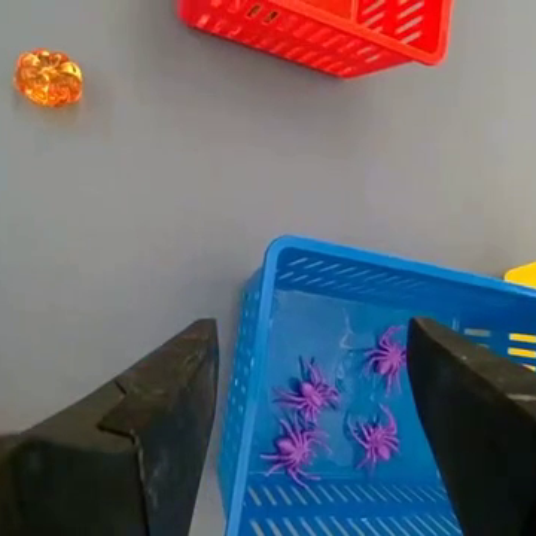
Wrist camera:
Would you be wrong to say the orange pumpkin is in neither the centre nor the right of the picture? No.
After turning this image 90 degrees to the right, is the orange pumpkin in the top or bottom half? Top.
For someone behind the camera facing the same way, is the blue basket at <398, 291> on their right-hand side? Yes.
